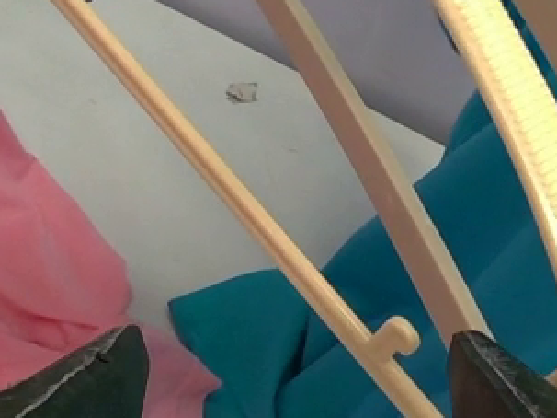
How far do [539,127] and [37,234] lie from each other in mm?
433

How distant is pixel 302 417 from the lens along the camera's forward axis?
0.444 meters

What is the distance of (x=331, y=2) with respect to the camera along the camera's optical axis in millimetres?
599

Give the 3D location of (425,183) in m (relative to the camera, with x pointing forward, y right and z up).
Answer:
(0.368, 0.076, 0.013)

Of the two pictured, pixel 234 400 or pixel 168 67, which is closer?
pixel 234 400

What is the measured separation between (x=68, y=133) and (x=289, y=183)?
17.5 cm

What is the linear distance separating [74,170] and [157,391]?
0.191 meters

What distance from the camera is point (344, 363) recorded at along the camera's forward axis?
438mm

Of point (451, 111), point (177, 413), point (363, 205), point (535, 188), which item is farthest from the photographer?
point (451, 111)

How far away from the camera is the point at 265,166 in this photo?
1.948ft

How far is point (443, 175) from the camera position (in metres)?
0.354

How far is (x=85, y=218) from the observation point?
524 millimetres

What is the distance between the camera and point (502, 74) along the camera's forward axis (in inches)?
5.04

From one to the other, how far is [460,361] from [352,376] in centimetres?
30.5

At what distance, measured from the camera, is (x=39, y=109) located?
0.575 m

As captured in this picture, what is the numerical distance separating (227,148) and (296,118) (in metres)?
0.072

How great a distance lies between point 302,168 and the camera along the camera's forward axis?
600 mm

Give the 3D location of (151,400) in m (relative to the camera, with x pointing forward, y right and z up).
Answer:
(0.447, -0.079, -0.119)

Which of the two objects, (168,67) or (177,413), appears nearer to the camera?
(177,413)

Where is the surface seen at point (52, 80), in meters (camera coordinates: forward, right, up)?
(0.593, -0.179, 0.101)

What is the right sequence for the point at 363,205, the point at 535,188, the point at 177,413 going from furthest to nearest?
the point at 363,205, the point at 177,413, the point at 535,188

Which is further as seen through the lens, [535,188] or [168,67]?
[168,67]

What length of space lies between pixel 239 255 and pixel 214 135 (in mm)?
111
